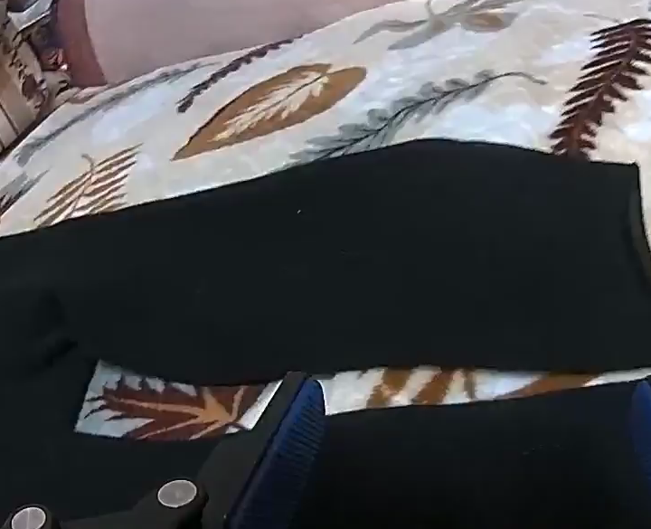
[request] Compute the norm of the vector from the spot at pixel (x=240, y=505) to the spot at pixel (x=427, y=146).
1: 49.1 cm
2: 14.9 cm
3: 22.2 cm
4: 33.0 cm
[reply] 3
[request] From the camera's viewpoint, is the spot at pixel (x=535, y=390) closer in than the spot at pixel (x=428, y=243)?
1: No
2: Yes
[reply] 2
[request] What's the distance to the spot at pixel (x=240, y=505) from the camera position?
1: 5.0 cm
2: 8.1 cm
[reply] 2
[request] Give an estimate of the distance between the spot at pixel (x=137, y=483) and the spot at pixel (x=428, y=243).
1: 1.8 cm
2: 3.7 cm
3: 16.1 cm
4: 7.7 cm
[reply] 3
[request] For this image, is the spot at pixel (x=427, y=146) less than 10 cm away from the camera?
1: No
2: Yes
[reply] 1
